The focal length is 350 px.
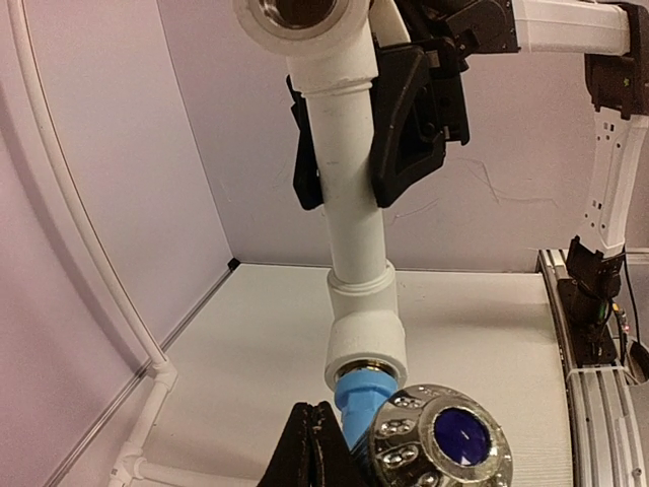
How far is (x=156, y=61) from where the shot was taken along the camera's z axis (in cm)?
63.6

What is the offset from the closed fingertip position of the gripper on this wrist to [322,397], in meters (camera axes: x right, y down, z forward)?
(0.010, 0.185, 0.383)

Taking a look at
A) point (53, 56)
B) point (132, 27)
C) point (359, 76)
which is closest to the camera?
point (359, 76)

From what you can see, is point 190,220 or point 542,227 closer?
point 542,227

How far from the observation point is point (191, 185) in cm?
76.3

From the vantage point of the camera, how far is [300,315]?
0.65 meters

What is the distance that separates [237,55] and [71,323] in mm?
597

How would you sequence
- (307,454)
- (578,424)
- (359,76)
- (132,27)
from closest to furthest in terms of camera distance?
(307,454)
(359,76)
(578,424)
(132,27)

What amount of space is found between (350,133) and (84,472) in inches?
24.78

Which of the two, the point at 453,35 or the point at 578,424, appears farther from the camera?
the point at 578,424

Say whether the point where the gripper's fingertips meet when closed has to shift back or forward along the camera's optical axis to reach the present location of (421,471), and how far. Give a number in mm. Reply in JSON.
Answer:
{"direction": "back", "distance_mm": 23}

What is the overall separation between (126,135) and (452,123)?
2.045 feet

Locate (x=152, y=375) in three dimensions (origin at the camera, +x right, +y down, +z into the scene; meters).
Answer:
(-0.307, 0.260, 0.565)

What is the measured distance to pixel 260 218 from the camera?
0.81m

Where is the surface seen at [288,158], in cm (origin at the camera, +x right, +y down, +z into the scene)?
(-5.7, -16.4, 70.7)

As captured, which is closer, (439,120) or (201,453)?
(439,120)

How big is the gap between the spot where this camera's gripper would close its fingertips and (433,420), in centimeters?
3.4

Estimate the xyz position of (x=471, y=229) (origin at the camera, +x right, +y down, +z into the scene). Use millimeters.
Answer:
(308, -15, 639)

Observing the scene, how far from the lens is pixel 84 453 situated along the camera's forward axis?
42.1 cm

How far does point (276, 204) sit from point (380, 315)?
2.104 ft

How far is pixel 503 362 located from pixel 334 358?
1.409 feet

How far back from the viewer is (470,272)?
2.201 feet

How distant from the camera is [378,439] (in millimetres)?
80

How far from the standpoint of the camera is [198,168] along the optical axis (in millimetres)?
782

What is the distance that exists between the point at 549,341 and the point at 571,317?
5.6cm

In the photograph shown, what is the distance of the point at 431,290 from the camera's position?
63.1cm

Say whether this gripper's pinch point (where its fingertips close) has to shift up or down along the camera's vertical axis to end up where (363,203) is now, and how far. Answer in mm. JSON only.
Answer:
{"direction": "up", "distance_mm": 65}
